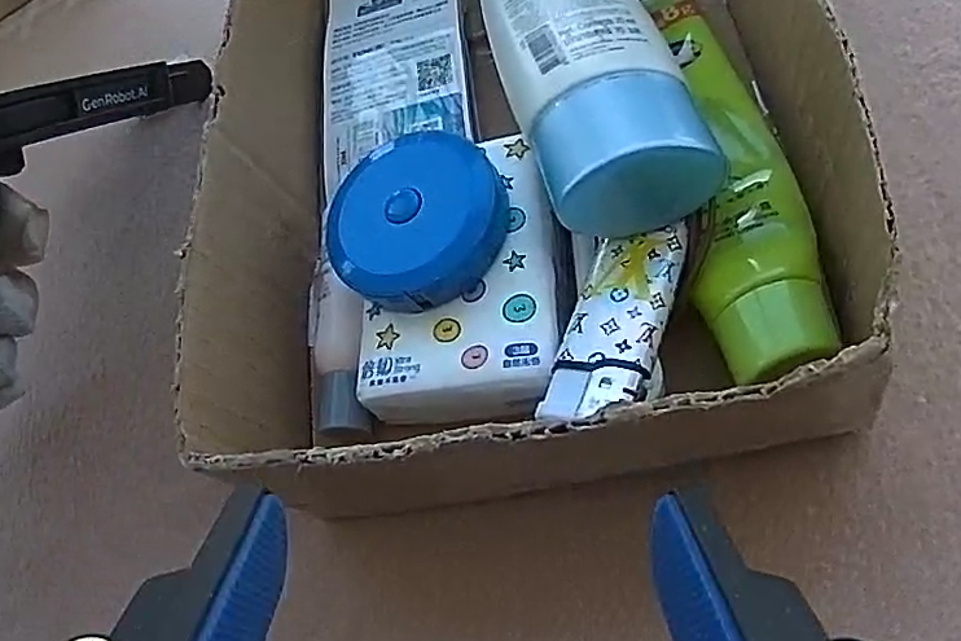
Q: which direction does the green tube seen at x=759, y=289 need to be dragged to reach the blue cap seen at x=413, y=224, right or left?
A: left
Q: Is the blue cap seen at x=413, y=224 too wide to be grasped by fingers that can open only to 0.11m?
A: no
